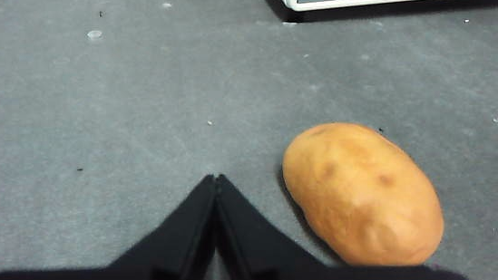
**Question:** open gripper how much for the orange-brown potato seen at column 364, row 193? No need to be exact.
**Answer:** 6 cm

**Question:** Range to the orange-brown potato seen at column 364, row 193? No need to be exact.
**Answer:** 20 cm

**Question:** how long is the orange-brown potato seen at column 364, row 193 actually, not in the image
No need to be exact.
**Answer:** 9 cm

